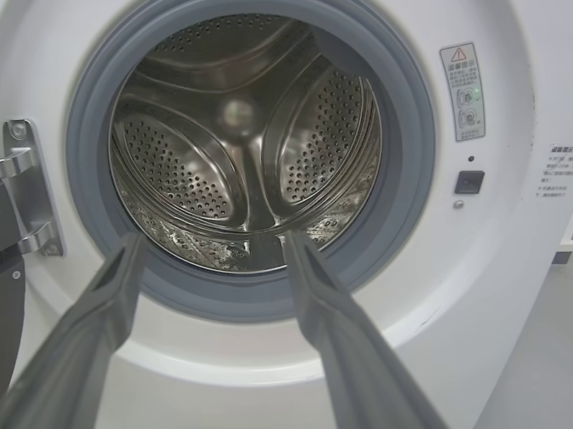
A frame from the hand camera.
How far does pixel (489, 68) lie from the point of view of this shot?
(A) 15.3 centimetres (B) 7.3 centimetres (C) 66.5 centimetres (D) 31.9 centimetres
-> D
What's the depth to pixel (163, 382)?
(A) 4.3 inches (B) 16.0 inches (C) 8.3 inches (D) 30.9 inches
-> B
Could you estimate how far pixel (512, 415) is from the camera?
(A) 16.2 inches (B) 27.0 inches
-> B
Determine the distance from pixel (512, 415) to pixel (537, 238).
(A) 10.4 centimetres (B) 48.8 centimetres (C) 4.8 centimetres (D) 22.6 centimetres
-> B
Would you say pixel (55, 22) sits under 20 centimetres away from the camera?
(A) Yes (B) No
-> B
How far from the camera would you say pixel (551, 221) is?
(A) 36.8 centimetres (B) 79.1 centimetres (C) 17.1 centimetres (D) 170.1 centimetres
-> A
